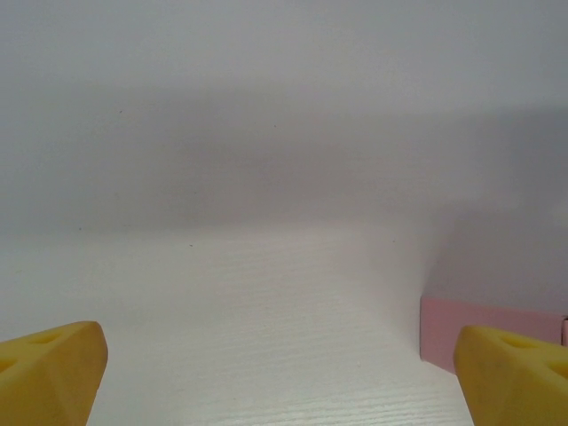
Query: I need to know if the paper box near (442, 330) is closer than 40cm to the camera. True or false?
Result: true
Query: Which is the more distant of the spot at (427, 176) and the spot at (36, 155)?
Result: the spot at (427, 176)
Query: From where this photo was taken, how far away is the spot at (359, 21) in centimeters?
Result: 26.0cm
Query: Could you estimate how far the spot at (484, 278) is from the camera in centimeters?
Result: 24.5cm
